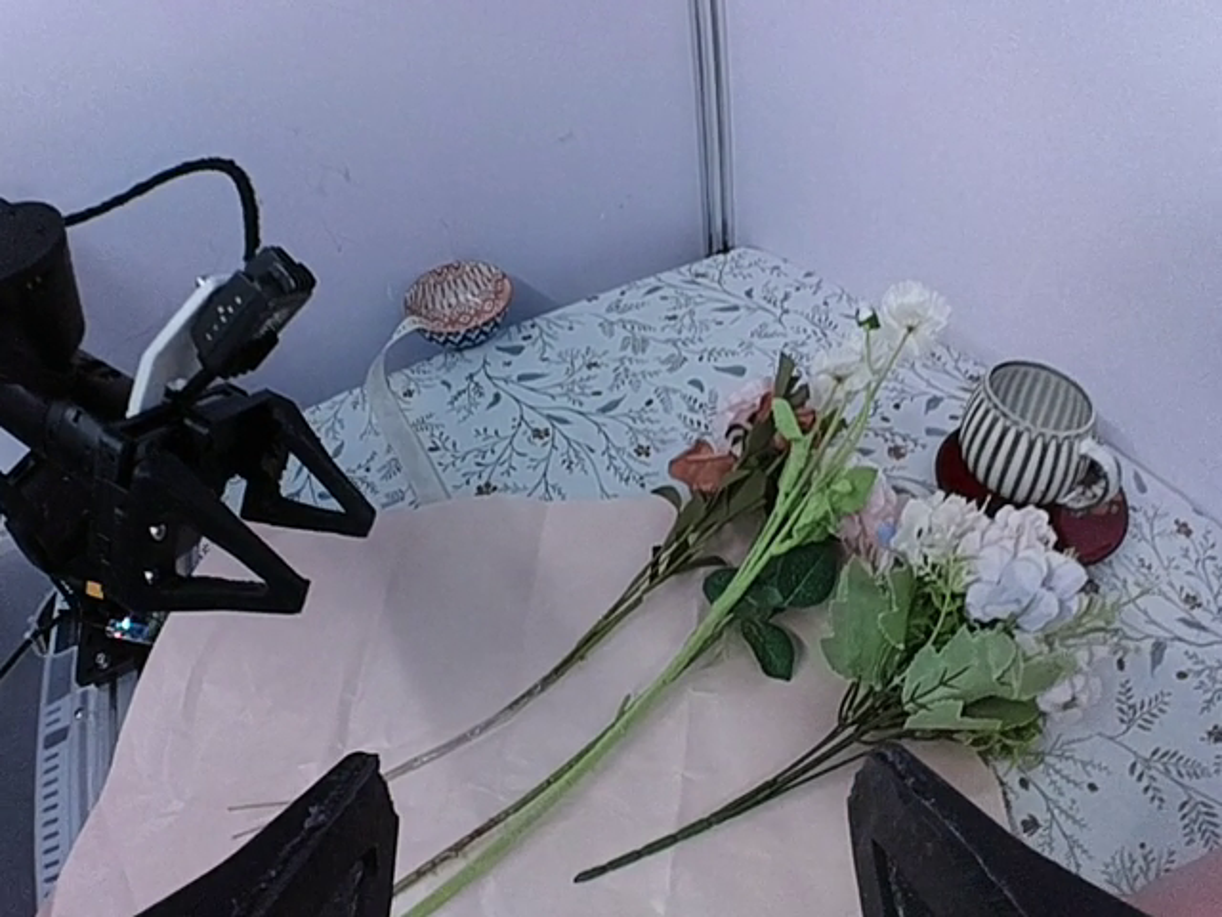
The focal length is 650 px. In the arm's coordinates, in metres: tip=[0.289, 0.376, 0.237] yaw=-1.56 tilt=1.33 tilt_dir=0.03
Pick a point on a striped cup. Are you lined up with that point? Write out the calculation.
Striped cup: pixel (1028, 444)
Spot straight below the gripper: below the image
Gap right in the image ≈ 0.254 m
Gap up in the image ≈ 0.243 m
Image right, in the arm's axes = (cos(yaw), sin(yaw)) = (cos(-1.56), sin(-1.56)) = (0.011, -1.000)
Image up, in the arm's axes = (-sin(yaw), cos(yaw)) = (1.000, 0.011)
Move = gap right · image right + gap up · image up = 0.254 · (0.011, -1.000) + 0.243 · (1.000, 0.011) = (0.246, -0.251) m
Goal = tip + move = (0.289, 0.376) + (0.246, -0.251) = (0.535, 0.125) m
Length of the move = √(0.246² + (-0.251)²) = 0.351 m
Lined up (within 0.02 m)? 0.351 ≥ 0.02, so no
